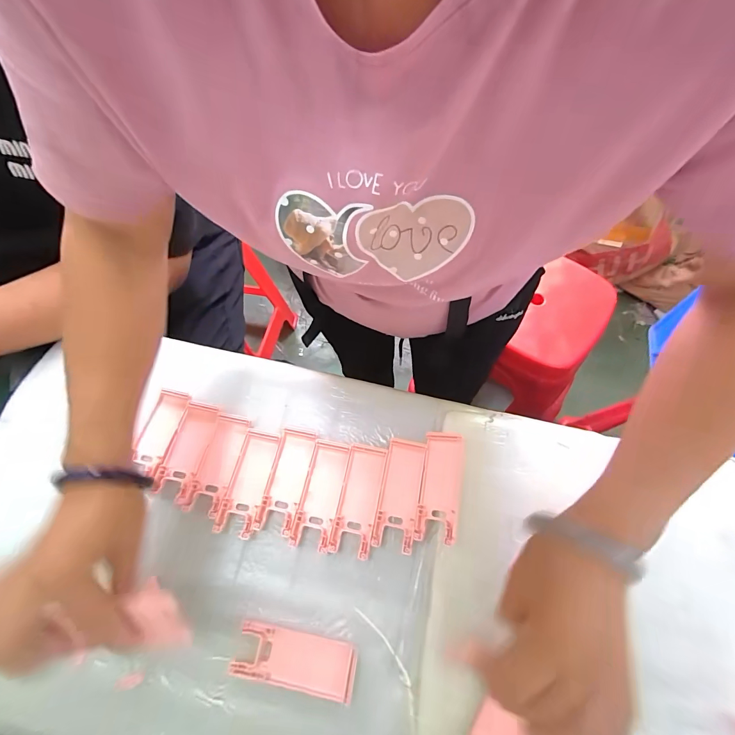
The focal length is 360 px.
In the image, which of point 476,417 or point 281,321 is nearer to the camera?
point 476,417

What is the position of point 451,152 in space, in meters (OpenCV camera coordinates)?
(0.045, -0.117, 0.196)

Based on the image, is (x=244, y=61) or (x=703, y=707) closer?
(x=244, y=61)

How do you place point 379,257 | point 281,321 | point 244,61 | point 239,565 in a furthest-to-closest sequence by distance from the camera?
1. point 281,321
2. point 239,565
3. point 379,257
4. point 244,61

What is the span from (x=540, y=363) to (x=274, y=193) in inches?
23.49

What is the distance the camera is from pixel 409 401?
1.347 ft

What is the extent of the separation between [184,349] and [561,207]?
392mm

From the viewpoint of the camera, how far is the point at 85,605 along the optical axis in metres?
0.244

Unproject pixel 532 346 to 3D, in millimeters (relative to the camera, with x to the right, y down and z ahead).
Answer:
(312, -39, 687)

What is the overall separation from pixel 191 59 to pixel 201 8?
0.020m

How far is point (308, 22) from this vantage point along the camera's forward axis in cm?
16.8

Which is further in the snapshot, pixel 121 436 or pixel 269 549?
pixel 269 549

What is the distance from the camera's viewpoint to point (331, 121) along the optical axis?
19.8 centimetres

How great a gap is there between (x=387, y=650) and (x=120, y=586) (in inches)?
8.67

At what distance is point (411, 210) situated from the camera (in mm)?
238

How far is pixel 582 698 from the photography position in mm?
209

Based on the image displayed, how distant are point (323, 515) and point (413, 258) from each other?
0.260 meters

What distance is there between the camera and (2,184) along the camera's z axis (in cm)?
53.6

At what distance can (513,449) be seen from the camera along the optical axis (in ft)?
1.214

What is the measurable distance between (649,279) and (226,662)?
58.77 inches

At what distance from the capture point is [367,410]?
0.407 metres

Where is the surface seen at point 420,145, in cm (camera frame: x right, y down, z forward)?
(2.9, -12.1, 19.8)

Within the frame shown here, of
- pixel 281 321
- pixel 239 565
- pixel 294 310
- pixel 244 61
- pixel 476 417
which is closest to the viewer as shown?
pixel 244 61
